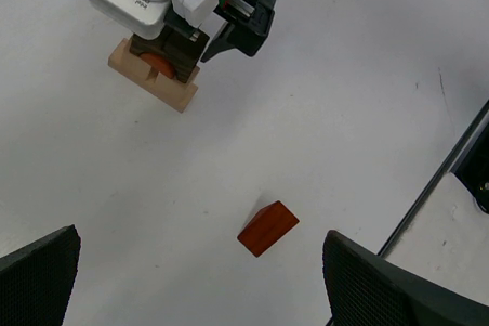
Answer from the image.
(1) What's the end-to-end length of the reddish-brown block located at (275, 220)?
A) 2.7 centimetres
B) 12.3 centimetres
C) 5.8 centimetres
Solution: C
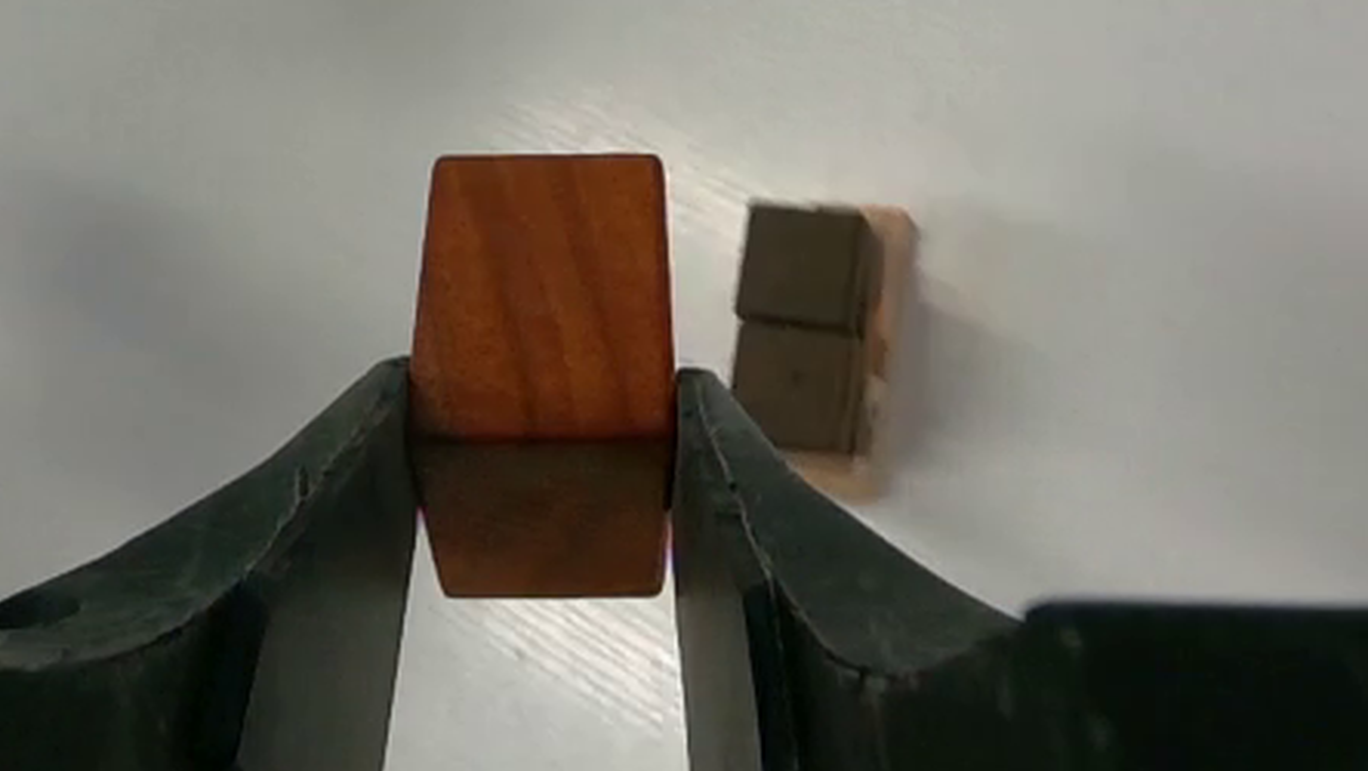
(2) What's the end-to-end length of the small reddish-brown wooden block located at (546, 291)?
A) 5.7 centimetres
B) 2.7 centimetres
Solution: A
